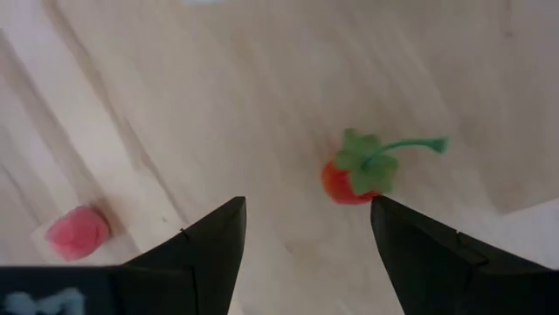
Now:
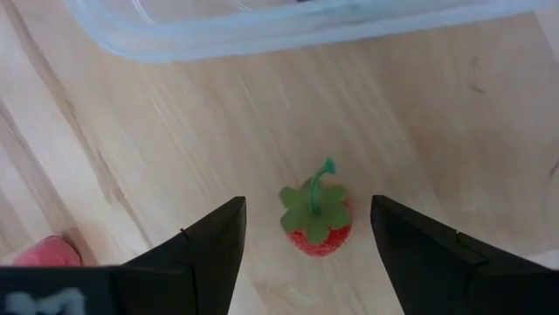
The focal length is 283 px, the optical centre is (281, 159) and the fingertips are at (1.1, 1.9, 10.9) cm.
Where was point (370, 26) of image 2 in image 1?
out of view
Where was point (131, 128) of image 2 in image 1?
[159, 93]
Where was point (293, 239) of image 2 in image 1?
[329, 191]
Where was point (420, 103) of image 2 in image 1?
[451, 55]
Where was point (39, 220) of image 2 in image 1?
[66, 191]
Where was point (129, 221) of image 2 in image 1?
[158, 188]
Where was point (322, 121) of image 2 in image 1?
[354, 77]
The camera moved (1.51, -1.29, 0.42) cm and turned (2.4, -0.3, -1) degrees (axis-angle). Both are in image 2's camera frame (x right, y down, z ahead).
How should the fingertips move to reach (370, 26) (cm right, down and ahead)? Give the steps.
Same point in image 1: out of view, so can't triangulate
Depth: about 9.9 cm
Right of the camera = (x - centre x) * depth / focal length = (370 - 281) * 9.9 / 283 = 3.1 cm
Down from the camera = (y - centre y) * depth / focal length = (26 - 159) * 9.9 / 283 = -4.7 cm
Offset = (right, down, depth) - fingertips = (3.1, -4.7, 9.9) - (1.1, 1.9, 10.9) = (2.0, -6.6, -1.0) cm
Between the fingers? no
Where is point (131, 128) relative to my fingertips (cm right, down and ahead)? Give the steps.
Same point in image 1: (159, 93)
Lens distortion: small
With the camera's turn undone = (159, 93) rotated by (-2.4, 0.3, 1) degrees = (163, 103)
Shift in x = 163 - 131 = 32 px
Pixels from centre = 163 - 281 = -118 px
Depth = (focal length * move right - pixels from centre * move ahead) / shift = (283 * 1.51 - (-118) * 0.42) / 32 = (427.33 - (-49.56)) / 32 = 476.89 / 32 = 14.9 cm
Right of the camera = (x - centre x) * depth / focal length = (131 - 281) * 14.9 / 283 = -7.9 cm
Down from the camera = (y - centre y) * depth / focal length = (128 - 159) * 14.9 / 283 = -1.6 cm
Offset = (right, down, depth) - fingertips = (-7.9, -1.6, 14.9) - (1.1, 1.9, 10.9) = (-9.0, -3.5, 4.0) cm
Between the fingers? no
